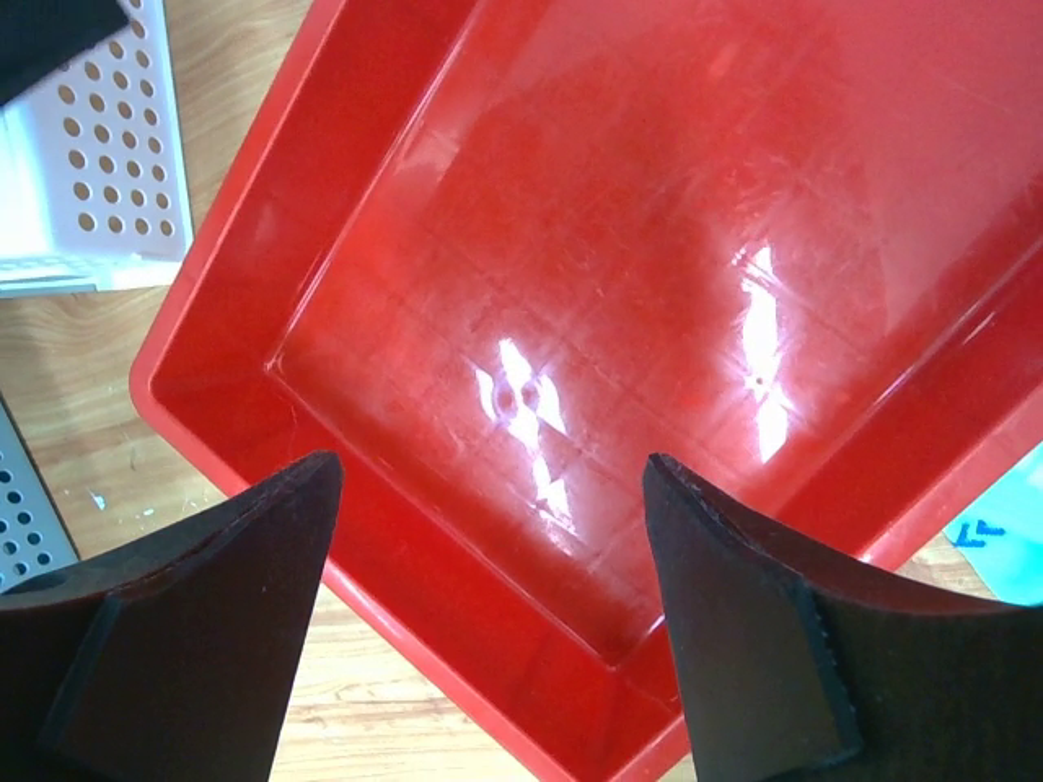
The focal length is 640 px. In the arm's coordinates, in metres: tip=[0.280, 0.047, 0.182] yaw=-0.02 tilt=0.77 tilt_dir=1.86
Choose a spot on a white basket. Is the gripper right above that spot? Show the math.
White basket: at (95, 219)
Where the gripper would land: (601, 381)
Offset right in the picture ~ -0.246 m
Offset up in the picture ~ 0.080 m
Picture right, in the arm's axes = (cos(yaw), sin(yaw)) = (cos(-0.02), sin(-0.02)) = (1.000, -0.020)
Picture up, in the arm's axes = (-sin(yaw), cos(yaw)) = (0.020, 1.000)
Move = offset right * picture right + offset up * picture up = -0.246 * (1.000, -0.020) + 0.080 * (0.020, 1.000) = (-0.244, 0.085) m
Goal = tip + move = (0.280, 0.047) + (-0.244, 0.085) = (0.036, 0.132) m
Distance to move = sqrt((-0.244)**2 + 0.085**2) = 0.258 m
Lined up (within 0.02 m)? 0.258 >= 0.02, so no
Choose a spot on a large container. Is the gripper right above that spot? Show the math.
Large container: at (527, 245)
Where the gripper would land: (601, 381)
Offset right in the picture ~ -0.036 m
Offset up in the picture ~ 0.065 m
Picture right, in the arm's axes = (cos(yaw), sin(yaw)) = (cos(-0.02), sin(-0.02)) = (1.000, -0.020)
Picture up, in the arm's axes = (-sin(yaw), cos(yaw)) = (0.020, 1.000)
Move = offset right * picture right + offset up * picture up = -0.036 * (1.000, -0.020) + 0.065 * (0.020, 1.000) = (-0.035, 0.066) m
Goal = tip + move = (0.280, 0.047) + (-0.035, 0.066) = (0.245, 0.113) m
Distance to move = sqrt((-0.035)**2 + 0.066**2) = 0.075 m
Lined up (within 0.02 m)? 0.075 >= 0.02, so no
